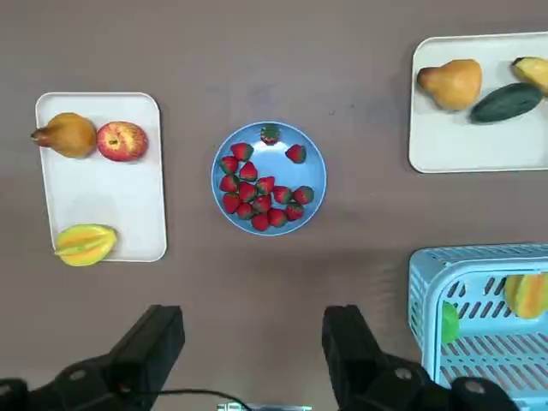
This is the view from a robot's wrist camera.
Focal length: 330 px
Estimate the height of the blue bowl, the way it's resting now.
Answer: 0.019 metres
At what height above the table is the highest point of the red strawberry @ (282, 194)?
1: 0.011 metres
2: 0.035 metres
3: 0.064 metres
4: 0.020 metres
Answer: 2: 0.035 metres
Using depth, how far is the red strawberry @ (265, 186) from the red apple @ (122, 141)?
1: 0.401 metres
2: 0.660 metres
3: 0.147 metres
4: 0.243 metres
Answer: 4: 0.243 metres
